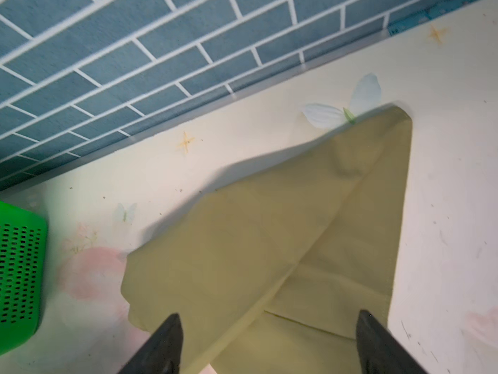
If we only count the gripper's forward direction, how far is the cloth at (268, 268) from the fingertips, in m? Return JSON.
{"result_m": 0.150}
